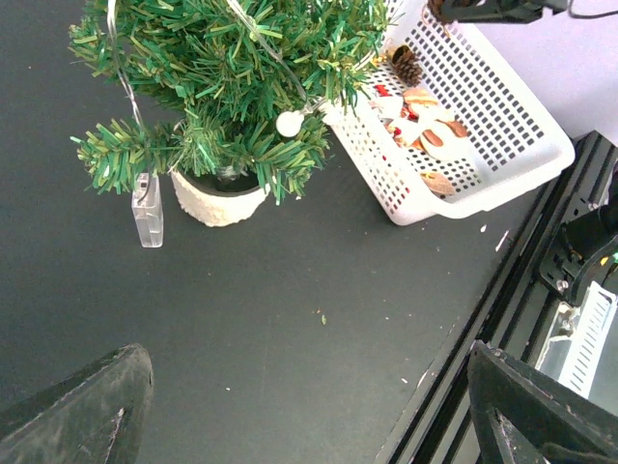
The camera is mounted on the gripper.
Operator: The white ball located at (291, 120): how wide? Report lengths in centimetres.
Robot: About 1.6 centimeters.
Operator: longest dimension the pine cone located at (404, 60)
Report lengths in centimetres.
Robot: About 6.3 centimeters.
